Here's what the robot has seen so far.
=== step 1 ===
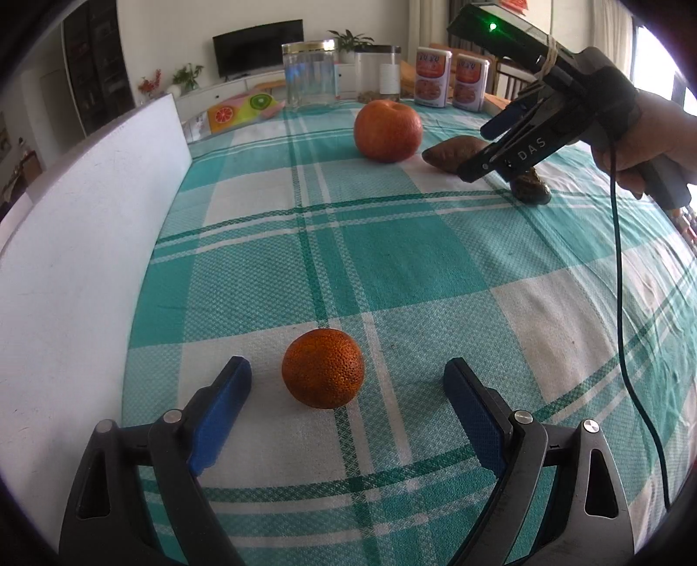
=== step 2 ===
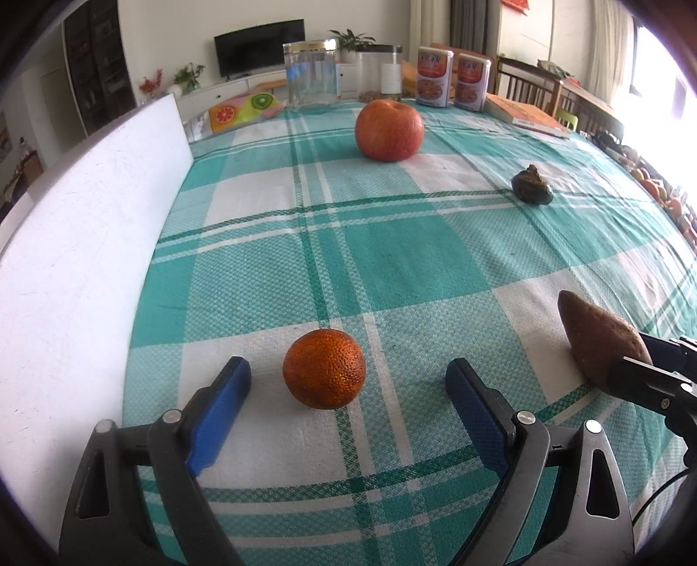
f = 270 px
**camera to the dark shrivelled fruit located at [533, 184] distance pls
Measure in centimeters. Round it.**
18

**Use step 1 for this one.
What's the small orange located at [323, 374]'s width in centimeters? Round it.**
3

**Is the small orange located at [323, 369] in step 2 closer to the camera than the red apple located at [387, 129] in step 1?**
Yes

